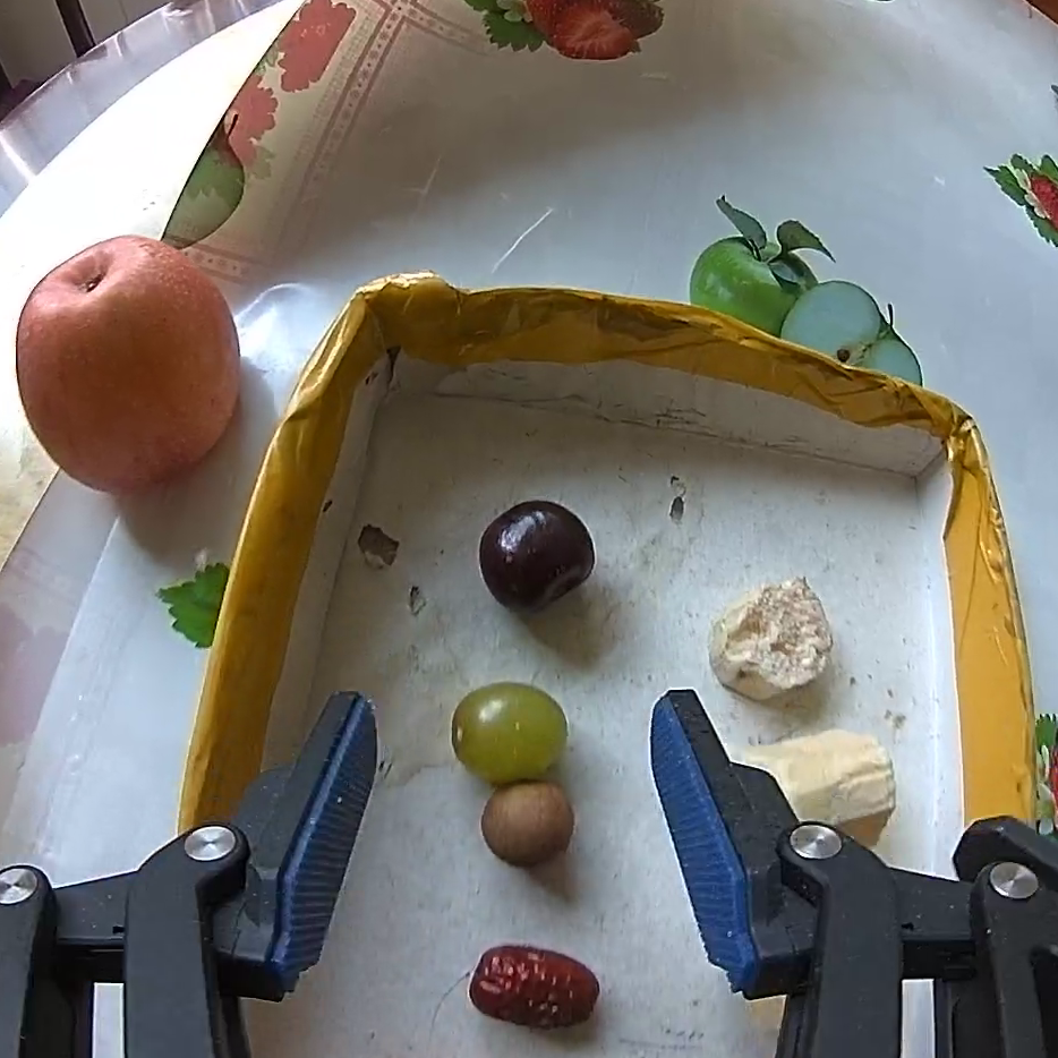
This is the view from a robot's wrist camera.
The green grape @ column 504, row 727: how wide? 26 millimeters
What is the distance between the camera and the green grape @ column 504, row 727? 152 millimeters
